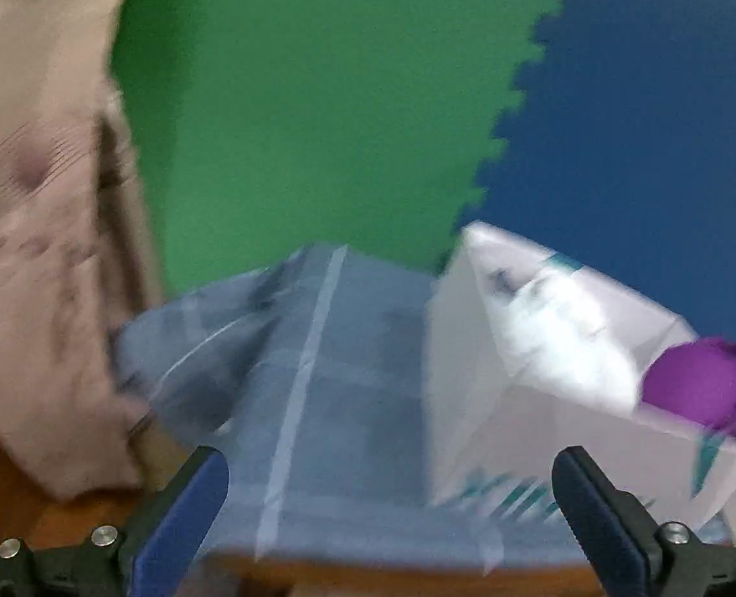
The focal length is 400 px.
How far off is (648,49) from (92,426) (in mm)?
930

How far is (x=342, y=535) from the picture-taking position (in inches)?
6.23

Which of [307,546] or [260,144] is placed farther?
[260,144]

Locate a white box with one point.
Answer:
(593,444)

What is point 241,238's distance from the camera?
1.874 ft

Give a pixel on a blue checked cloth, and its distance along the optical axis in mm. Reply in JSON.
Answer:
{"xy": [330, 414], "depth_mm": 232}

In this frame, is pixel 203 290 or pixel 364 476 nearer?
pixel 364 476

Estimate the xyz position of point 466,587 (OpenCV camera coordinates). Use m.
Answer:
(0.050, 0.151, 0.162)

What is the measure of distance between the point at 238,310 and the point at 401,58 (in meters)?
0.376

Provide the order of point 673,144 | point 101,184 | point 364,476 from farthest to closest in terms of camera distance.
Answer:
point 101,184, point 673,144, point 364,476

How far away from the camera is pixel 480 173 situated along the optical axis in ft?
1.647

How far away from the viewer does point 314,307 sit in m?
0.326

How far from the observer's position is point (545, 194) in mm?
494

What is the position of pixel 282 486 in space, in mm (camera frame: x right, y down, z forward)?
(-43, 91, 176)

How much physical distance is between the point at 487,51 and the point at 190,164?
17.53 inches

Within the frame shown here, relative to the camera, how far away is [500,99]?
0.447 meters

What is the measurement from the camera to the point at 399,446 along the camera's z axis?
224mm

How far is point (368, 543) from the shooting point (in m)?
0.157

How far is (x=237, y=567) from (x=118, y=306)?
518mm
